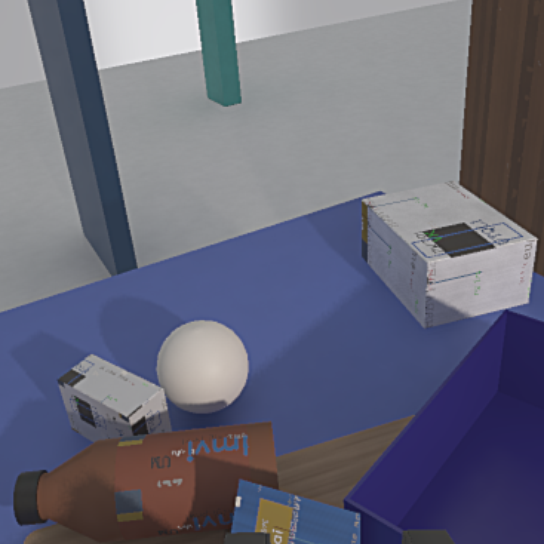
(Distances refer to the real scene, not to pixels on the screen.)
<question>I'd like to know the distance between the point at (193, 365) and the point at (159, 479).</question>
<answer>around 94mm</answer>
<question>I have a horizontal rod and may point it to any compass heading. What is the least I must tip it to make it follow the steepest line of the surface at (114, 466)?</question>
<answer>around 17°</answer>
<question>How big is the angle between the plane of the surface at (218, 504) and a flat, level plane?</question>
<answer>around 73°</answer>
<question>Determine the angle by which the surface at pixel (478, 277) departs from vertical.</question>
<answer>around 0°</answer>
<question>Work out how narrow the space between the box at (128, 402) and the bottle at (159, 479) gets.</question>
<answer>around 9mm</answer>
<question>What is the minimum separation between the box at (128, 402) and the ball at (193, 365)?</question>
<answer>around 11mm</answer>
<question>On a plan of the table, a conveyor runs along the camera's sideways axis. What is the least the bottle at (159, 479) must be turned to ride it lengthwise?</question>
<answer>around 5°</answer>
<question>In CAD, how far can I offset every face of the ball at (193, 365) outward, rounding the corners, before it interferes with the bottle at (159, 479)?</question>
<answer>around 38mm</answer>
